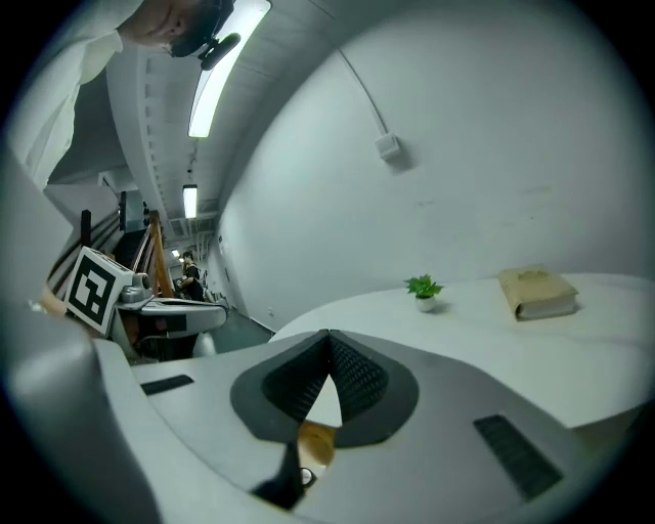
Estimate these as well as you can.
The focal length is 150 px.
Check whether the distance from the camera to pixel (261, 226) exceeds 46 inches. yes
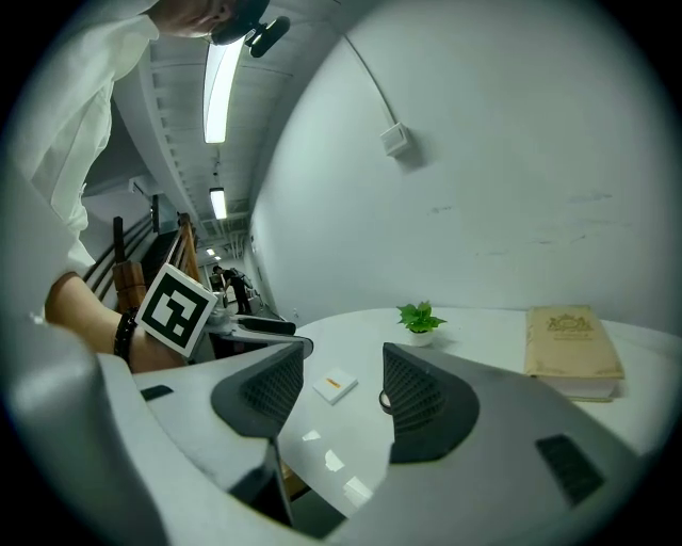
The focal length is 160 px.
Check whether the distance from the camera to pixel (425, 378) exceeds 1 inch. yes
